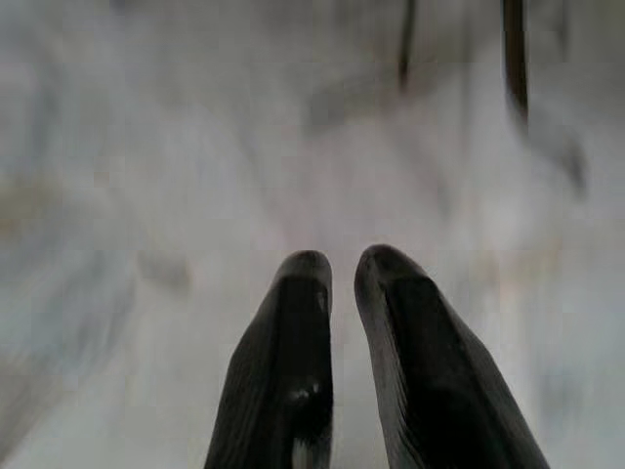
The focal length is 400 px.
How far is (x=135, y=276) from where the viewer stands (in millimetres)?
795

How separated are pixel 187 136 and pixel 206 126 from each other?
0.050m

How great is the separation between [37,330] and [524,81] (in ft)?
3.336

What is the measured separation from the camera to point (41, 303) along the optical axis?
30.85 inches

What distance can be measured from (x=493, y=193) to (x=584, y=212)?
20.4 centimetres

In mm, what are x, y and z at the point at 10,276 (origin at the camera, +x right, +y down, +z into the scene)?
(-618, 76, 796)

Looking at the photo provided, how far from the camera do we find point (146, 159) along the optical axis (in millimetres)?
873

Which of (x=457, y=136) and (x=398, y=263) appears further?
(x=457, y=136)

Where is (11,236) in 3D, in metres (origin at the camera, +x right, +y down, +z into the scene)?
(-0.631, -0.003, 0.815)

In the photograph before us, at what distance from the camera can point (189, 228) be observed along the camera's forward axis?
826 mm

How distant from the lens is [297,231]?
825 millimetres

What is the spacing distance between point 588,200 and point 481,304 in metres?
0.369

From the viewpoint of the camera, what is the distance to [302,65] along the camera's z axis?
994mm

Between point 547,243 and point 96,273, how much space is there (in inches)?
36.85

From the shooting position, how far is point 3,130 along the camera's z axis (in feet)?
2.906

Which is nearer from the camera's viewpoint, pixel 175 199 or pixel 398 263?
pixel 398 263

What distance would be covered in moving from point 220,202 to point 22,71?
1.991ft

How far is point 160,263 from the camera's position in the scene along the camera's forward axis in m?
0.802

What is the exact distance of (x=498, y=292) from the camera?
2.616 ft

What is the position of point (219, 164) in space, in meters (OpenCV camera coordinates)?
(-0.216, -0.161, 0.875)

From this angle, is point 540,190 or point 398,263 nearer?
point 398,263
